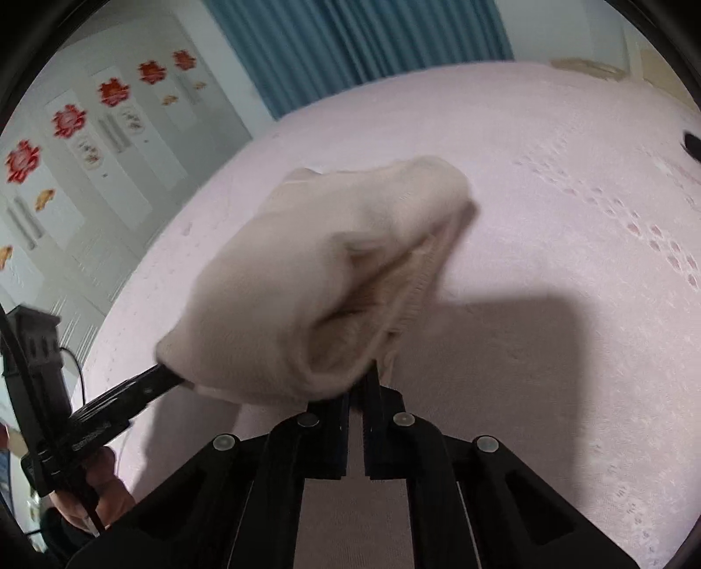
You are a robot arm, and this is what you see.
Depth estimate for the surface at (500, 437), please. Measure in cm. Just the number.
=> 11.3
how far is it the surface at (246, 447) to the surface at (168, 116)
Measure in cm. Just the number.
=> 221.5
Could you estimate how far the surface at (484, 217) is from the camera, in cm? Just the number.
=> 21.4
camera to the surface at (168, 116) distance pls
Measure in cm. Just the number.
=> 124.3
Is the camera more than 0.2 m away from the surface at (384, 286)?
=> no
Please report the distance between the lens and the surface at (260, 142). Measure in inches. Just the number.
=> 36.6
